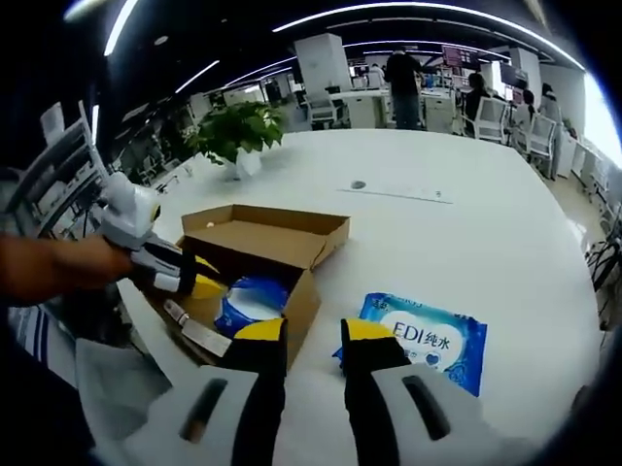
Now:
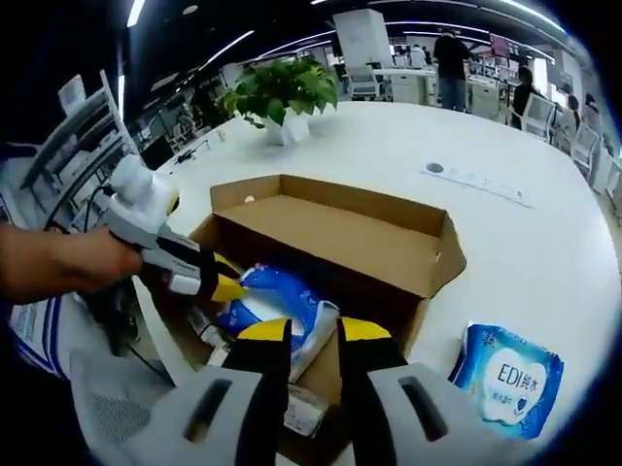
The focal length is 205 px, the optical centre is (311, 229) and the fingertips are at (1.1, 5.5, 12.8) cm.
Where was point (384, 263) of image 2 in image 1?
[294, 254]
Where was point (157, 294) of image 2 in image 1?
[144, 290]
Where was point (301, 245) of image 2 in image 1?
[248, 250]
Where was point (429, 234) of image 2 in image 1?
[324, 234]
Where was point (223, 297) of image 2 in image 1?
[203, 295]
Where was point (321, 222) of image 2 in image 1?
[257, 236]
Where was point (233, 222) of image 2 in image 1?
[200, 240]
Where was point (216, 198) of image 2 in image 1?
[186, 224]
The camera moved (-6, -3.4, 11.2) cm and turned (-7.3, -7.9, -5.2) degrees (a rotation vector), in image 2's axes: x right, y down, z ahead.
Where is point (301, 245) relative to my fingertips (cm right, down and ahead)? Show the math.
Match in image 1: (248, 250)
Lens distortion: too large to triangulate
Estimated depth ≈ 20.2 cm
Right of the camera = (x - centre x) × depth / focal length = (301 - 311) × 20.2 / 205 = -1.0 cm
Down from the camera = (y - centre y) × depth / focal length = (245 - 229) × 20.2 / 205 = 1.6 cm
From the fingertips = (right, down, depth) - fingertips = (-1.0, 1.6, 20.2) - (1.1, 5.5, 12.8) = (-2.1, -3.9, 7.4) cm
Between the fingers? no
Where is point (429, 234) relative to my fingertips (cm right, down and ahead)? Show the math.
Match in image 1: (324, 234)
Lens distortion: too large to triangulate
Estimated depth ≈ 25.0 cm
Right of the camera ≈ 16.2 cm
Down from the camera ≈ 0.7 cm
From the fingertips = (right, down, depth) - fingertips = (16.2, 0.7, 25.0) - (1.1, 5.5, 12.8) = (15.1, -4.8, 12.2) cm
Between the fingers? no
